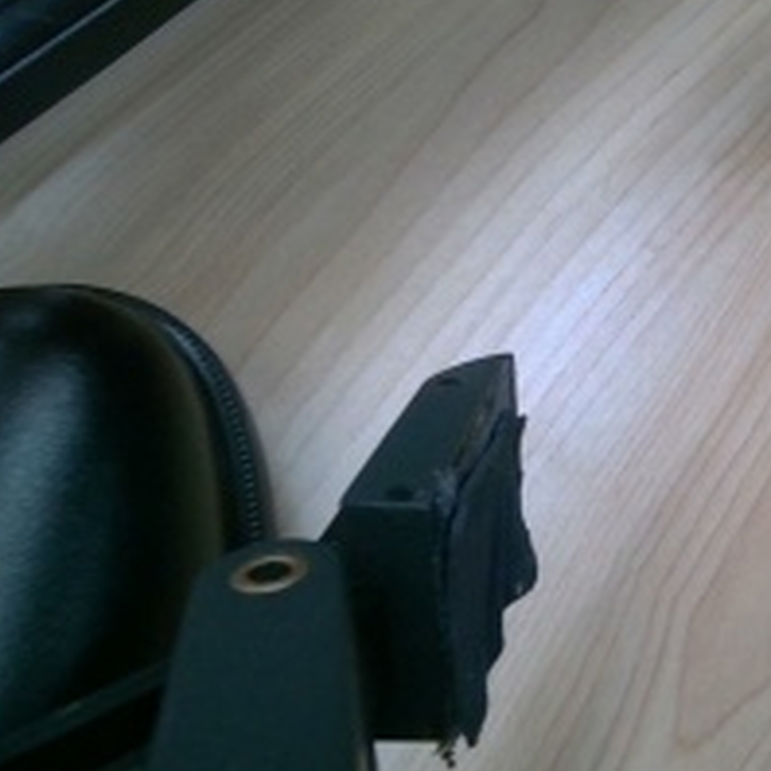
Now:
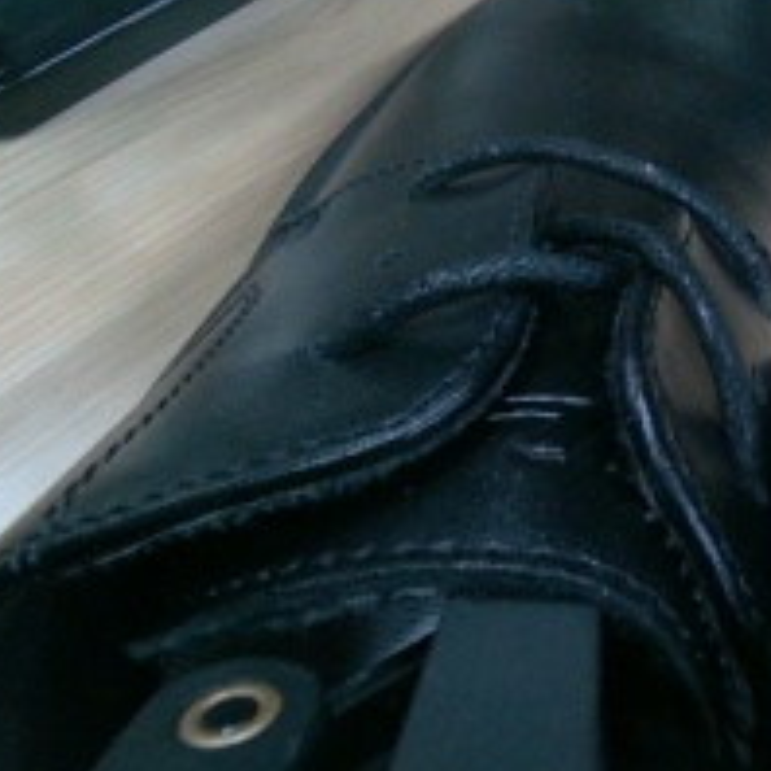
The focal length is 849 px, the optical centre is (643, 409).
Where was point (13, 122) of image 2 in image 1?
out of view
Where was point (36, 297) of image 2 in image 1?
out of view
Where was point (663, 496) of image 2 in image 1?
moved
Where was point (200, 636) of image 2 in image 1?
on the gripper
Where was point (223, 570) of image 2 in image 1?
moved
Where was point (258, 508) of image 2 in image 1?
moved
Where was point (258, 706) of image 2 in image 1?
on the gripper
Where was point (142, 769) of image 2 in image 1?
on the gripper
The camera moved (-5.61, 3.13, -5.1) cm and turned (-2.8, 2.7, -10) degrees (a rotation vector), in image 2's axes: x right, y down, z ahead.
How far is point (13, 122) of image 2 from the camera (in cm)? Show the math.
Same point in image 1: out of view, so can't triangulate
Estimated depth ≈ 18.4 cm
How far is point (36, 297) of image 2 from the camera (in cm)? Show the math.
Same point in image 1: out of view, so can't triangulate
Estimated depth ≈ 17.6 cm
